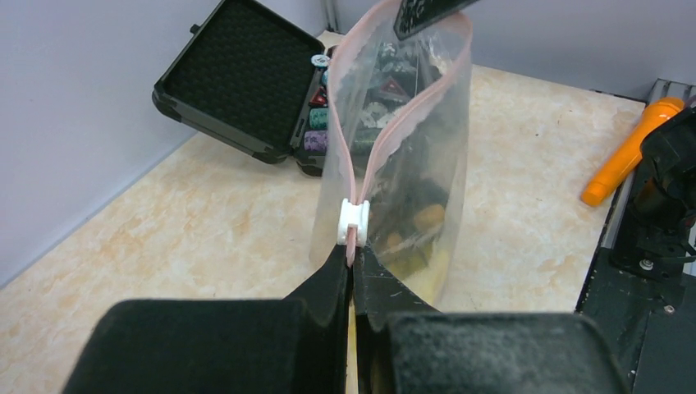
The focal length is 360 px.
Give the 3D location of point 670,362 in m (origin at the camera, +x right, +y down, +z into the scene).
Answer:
(0.324, 0.169, 0.360)

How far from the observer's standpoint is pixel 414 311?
2.94 inches

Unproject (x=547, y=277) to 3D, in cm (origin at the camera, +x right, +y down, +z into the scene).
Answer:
(24.2, 10.0, 43.8)

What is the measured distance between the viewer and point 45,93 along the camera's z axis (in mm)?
519

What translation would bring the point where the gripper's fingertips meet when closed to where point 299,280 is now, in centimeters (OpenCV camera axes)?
(-7.4, 9.4, 33.3)

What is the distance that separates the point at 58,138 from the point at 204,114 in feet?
0.838

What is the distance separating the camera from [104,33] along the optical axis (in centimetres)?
55.0

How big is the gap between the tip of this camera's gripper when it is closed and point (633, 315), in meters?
0.414

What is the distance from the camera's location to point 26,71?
0.494 metres

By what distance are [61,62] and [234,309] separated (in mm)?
678

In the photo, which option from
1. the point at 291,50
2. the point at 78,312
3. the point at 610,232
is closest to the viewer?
the point at 610,232

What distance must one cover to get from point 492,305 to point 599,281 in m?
0.132

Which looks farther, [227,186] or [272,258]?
[227,186]

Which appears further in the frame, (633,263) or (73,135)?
(73,135)

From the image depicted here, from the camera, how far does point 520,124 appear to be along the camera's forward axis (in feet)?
1.994

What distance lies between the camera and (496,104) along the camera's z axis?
64.6cm

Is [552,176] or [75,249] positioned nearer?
[552,176]

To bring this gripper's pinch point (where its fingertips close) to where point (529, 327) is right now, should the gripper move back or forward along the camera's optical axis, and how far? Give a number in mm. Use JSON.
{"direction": "back", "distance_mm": 116}

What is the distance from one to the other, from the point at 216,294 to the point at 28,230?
1.162ft

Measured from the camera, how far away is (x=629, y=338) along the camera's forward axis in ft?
1.248

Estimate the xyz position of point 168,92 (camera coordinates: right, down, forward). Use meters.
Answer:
(-0.267, -0.151, 0.507)

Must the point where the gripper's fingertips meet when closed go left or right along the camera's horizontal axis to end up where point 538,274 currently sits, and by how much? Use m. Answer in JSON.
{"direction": "right", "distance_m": 0.232}

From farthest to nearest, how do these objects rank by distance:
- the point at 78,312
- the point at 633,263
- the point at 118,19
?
the point at 118,19, the point at 78,312, the point at 633,263

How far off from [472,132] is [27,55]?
674mm

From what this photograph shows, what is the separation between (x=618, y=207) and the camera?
47.8cm

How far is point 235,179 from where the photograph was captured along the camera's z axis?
0.618 metres

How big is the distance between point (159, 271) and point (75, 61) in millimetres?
344
